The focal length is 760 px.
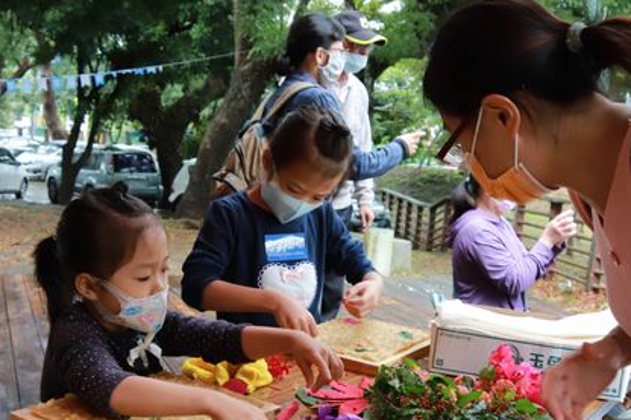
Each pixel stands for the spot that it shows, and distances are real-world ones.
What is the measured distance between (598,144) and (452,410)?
2.22ft

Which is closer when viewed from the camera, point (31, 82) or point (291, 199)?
point (291, 199)

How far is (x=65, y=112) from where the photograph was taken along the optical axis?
34063 millimetres

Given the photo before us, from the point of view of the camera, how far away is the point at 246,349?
6.78 feet

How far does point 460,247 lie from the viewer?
3.30 meters

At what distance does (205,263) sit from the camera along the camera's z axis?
2.50 meters

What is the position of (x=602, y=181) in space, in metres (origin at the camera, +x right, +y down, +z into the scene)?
(0.50, -0.05, 1.32)

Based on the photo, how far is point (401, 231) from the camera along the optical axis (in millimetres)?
14817

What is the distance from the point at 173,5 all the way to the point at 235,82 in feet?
10.4

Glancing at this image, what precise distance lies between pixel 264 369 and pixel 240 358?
0.11m

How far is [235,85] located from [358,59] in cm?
713

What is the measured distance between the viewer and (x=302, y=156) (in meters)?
2.34

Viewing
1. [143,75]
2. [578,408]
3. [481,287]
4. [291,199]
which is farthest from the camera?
[143,75]

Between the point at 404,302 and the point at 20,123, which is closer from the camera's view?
the point at 404,302

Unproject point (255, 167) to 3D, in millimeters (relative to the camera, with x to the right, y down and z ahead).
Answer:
(-241, -170, 3100)

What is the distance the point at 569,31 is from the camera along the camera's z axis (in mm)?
1334

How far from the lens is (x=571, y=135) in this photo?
132cm

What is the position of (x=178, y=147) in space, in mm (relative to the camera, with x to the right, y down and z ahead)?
(-2956, -1329, 16621)

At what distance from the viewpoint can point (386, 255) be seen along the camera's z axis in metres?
9.08

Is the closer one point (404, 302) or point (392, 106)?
point (404, 302)

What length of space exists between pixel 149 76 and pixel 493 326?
14.2 meters

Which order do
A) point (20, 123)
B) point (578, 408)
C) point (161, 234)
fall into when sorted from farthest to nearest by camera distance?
point (20, 123), point (161, 234), point (578, 408)

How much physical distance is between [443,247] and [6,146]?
1382 cm
